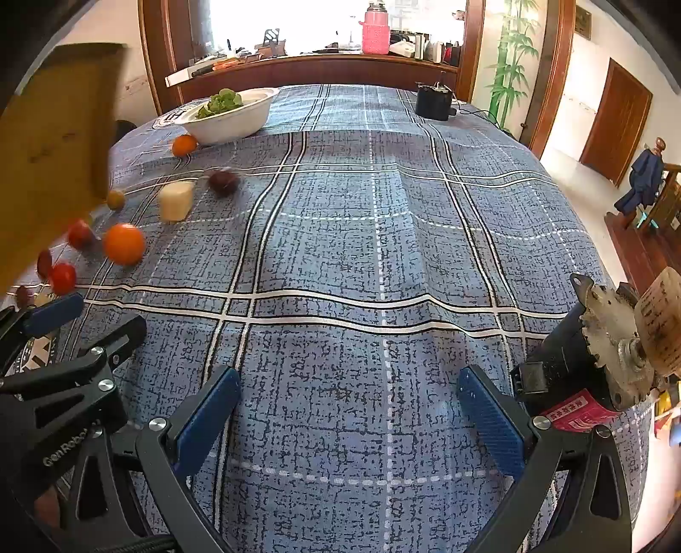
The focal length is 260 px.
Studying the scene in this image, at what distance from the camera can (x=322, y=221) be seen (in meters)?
0.177

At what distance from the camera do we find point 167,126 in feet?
1.308

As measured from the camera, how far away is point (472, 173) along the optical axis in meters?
0.222

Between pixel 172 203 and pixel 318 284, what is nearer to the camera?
pixel 318 284

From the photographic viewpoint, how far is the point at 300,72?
0.572 meters

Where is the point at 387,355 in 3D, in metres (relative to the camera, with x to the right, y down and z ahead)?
(0.019, 0.030, 0.119)

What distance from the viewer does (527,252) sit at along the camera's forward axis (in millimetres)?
162

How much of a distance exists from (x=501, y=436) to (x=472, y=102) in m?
0.831

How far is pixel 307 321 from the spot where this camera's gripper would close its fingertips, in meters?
0.030

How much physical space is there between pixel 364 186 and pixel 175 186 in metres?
0.165

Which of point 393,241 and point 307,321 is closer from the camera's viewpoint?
point 307,321

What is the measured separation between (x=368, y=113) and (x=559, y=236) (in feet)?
1.072

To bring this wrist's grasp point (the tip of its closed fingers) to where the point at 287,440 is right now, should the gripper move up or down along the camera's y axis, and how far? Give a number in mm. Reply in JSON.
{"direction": "down", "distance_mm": 26}

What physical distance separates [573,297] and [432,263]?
112 mm

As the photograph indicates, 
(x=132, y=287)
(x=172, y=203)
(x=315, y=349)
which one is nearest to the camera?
(x=315, y=349)

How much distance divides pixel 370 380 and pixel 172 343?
0.109 metres

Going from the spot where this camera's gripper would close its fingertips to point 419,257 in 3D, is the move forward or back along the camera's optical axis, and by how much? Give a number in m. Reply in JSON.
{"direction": "forward", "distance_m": 0.025}

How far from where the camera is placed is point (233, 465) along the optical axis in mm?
87

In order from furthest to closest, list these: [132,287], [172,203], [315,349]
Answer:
[172,203] → [132,287] → [315,349]

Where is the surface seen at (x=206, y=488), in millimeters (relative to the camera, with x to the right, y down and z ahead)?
(-62, 87, 78)

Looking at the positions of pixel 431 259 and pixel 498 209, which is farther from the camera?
pixel 498 209

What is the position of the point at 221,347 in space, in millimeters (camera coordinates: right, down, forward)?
(-64, 28, 121)

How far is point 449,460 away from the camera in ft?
0.288

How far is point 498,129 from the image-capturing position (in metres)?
0.306

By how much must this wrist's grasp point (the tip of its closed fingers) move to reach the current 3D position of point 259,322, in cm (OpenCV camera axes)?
(-4.7, -2.1, 0.1)

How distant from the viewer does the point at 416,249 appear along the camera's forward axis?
159 millimetres

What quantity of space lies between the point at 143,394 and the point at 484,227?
0.817 feet
